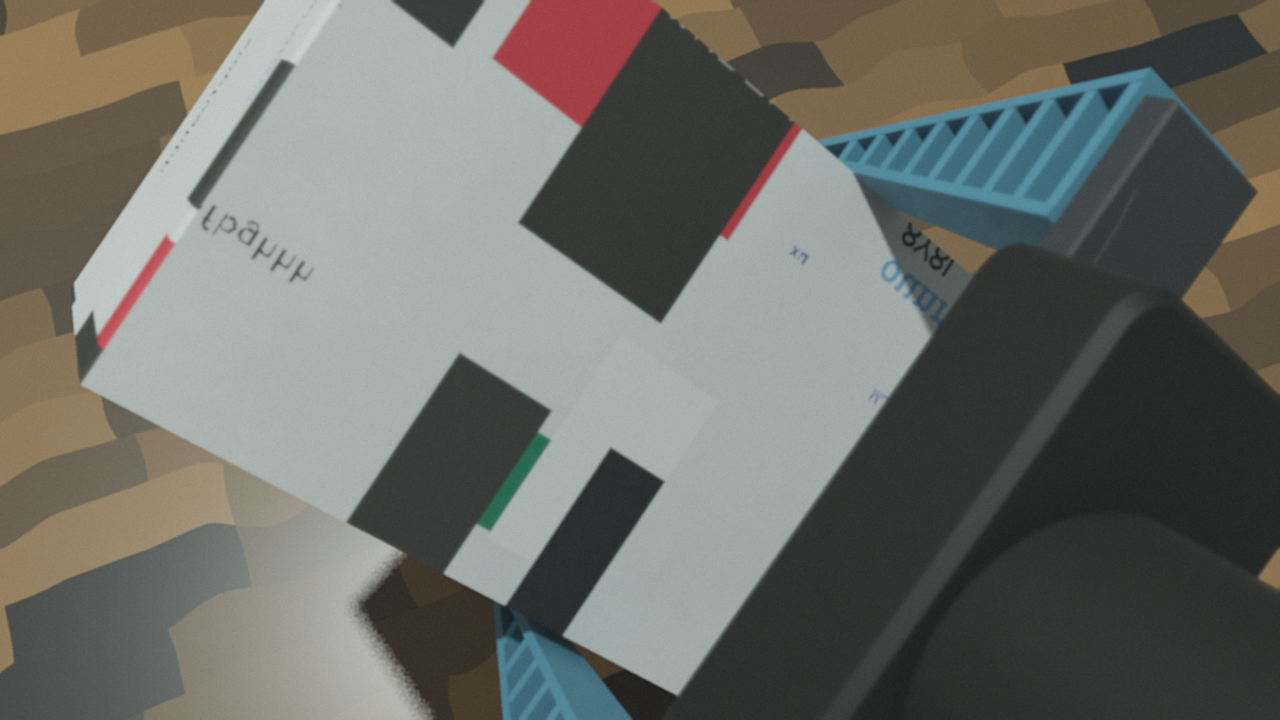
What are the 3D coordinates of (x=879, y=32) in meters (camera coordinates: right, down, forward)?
(0.077, -0.105, 0.416)

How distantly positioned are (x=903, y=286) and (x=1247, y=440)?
3.31 inches

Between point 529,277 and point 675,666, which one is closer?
point 529,277

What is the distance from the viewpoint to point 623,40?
0.620 ft

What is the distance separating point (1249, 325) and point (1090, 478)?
27.7 cm

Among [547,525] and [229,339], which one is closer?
[229,339]

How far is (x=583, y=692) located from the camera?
0.199 metres

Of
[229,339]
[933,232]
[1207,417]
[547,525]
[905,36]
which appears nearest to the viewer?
[1207,417]

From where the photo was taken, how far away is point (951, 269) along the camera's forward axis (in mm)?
224

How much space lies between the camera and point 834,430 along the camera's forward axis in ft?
0.729

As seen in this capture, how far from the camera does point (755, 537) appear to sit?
0.725 feet

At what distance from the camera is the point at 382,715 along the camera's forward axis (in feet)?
1.115

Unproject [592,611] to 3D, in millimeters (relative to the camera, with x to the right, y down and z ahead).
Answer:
(-8, 41, 211)

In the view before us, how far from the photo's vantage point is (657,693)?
1.120 feet

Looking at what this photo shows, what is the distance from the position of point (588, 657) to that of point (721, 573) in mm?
135

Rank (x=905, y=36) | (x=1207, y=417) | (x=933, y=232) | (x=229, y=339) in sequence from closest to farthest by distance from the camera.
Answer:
(x=1207, y=417) → (x=229, y=339) → (x=933, y=232) → (x=905, y=36)

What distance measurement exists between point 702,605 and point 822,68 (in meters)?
0.239

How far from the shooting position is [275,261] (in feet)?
0.580

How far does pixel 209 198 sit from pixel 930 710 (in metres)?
0.111

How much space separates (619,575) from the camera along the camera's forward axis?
0.695 feet

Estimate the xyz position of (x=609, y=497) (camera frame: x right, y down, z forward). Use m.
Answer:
(-0.005, 0.022, 0.207)

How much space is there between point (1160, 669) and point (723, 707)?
5.1 centimetres

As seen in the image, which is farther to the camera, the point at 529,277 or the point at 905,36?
the point at 905,36
